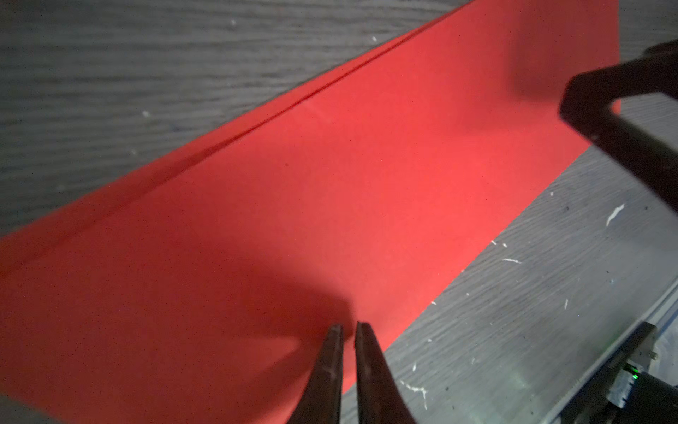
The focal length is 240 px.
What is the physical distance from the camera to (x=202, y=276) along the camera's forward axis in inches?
2.73

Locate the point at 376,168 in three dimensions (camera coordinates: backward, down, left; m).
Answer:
(-0.088, -0.013, -0.012)

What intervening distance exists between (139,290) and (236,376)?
0.040 meters

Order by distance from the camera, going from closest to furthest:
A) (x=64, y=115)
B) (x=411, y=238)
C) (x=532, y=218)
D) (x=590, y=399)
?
(x=64, y=115)
(x=411, y=238)
(x=532, y=218)
(x=590, y=399)

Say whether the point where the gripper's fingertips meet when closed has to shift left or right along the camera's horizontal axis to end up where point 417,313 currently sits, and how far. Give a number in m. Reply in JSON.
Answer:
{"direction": "right", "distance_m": 0.035}

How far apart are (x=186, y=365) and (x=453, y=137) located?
121mm

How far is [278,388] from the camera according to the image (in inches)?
3.42

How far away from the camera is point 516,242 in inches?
5.73

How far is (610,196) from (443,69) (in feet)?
0.707

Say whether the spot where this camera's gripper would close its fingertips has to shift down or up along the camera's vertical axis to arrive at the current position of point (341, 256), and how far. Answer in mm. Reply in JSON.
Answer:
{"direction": "up", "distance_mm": 32}

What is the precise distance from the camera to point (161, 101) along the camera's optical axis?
0.200ft

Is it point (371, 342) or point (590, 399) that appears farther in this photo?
point (590, 399)

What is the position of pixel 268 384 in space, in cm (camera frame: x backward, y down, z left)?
(-8.5, 6.0, 2.7)

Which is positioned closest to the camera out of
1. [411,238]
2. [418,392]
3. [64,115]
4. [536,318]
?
[64,115]

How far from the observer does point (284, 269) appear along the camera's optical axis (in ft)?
0.261

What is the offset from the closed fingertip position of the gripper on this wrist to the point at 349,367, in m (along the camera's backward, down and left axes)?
(-0.004, 0.014, -0.002)

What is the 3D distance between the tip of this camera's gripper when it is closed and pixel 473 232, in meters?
0.080

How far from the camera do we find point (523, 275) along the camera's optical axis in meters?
0.155

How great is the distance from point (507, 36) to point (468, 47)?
23mm

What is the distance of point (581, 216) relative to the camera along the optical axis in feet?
0.586

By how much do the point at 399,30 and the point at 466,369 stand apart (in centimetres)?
17.2

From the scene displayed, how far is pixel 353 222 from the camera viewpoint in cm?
8.8

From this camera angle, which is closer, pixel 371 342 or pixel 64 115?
pixel 64 115

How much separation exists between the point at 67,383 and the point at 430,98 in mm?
135

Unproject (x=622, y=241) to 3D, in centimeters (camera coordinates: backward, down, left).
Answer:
(-22.6, 3.3, -26.7)

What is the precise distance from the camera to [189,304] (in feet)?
0.226

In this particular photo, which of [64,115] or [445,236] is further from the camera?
[445,236]
